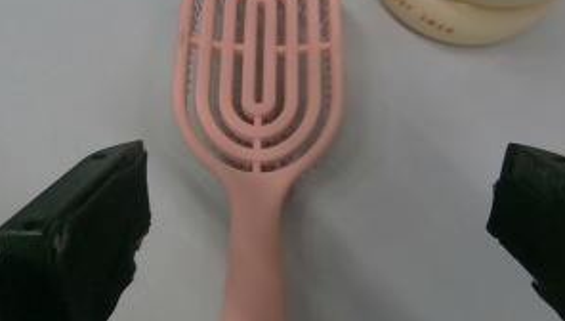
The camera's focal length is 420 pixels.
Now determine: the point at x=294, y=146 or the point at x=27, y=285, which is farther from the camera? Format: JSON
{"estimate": "point at x=294, y=146"}
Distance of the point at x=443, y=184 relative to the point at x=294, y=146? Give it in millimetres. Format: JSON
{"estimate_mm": 80}
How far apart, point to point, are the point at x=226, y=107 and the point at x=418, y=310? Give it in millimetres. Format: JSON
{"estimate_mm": 122}
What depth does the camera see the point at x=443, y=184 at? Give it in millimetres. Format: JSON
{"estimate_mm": 201}
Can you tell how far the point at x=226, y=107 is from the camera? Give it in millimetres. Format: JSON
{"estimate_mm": 173}
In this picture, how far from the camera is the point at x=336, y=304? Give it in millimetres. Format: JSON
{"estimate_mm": 185}
